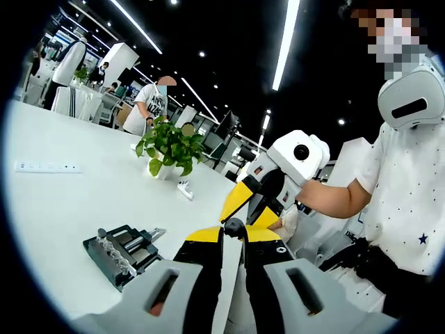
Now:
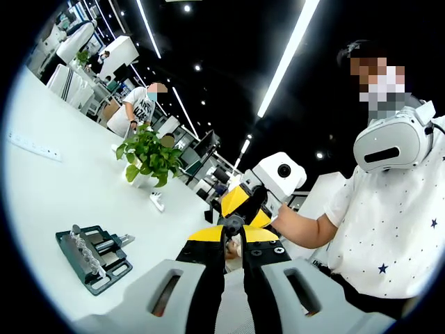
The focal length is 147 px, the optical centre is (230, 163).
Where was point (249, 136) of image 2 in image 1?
[269, 111]
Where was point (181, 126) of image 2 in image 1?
[199, 113]
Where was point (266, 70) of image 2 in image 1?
[271, 44]
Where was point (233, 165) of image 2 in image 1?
[257, 142]
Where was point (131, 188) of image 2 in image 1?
[157, 181]
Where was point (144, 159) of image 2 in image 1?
[166, 151]
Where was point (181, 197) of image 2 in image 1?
[209, 182]
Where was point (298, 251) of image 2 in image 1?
[330, 222]
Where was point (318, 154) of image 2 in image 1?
[339, 121]
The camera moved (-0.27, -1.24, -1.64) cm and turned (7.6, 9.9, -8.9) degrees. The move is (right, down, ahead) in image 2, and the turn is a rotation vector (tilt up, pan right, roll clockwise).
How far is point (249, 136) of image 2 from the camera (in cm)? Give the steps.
In image 1: (269, 111)
Lens distortion: small
Corrected for the turn = (269, 111) rotated by (-7.6, -9.9, 8.9) degrees = (248, 138)
Parallax in y = 138 - 136 = 2 px, too small to triangulate
Depth by eye ≈ 429.3 cm
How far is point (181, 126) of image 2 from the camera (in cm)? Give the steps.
In image 1: (199, 113)
Lens distortion: small
Corrected for the turn = (199, 113) rotated by (-7.6, -9.9, 8.9) degrees = (180, 126)
Parallax in x = 180 - 181 = -1 px, too small to triangulate
Depth by eye ≈ 566.3 cm
